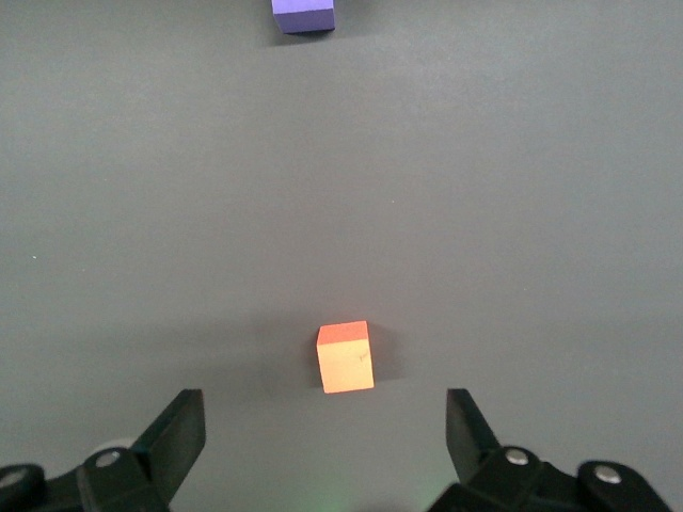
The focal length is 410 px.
pixel of the orange block: [345, 357]
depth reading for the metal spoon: not in the image
